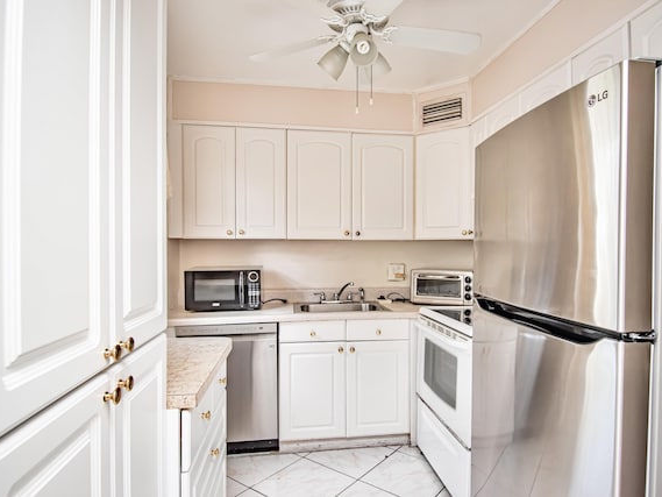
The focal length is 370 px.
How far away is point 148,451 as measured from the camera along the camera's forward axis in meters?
0.91

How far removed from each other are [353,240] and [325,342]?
83 cm

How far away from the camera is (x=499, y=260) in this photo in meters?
1.20

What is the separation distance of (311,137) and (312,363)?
1.59 metres

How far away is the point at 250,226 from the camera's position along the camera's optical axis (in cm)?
268

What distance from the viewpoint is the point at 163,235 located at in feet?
3.36

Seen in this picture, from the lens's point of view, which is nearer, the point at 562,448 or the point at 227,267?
the point at 562,448

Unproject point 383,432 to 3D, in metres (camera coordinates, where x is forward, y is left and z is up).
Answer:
(2.46, -0.35, -1.22)

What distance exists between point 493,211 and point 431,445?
5.10 ft

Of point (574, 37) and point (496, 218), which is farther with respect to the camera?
point (574, 37)

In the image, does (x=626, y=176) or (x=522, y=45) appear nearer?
(x=626, y=176)

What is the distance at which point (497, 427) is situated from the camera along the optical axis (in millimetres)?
1209

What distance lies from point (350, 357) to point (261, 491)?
0.89 metres

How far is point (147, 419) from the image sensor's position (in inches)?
35.7

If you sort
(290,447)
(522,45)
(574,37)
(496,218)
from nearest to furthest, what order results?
(496,218)
(574,37)
(522,45)
(290,447)

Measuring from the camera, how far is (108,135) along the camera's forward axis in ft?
2.36

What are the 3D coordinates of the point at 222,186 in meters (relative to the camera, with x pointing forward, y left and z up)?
(2.65, 0.76, 0.43)

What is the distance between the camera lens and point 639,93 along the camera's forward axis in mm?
735

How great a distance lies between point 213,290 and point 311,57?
5.39 ft

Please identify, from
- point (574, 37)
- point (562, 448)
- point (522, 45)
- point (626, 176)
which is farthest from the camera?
point (522, 45)

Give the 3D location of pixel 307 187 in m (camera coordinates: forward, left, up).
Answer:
(2.72, 0.17, 0.44)

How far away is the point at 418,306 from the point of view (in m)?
2.76

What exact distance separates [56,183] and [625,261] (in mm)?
1041
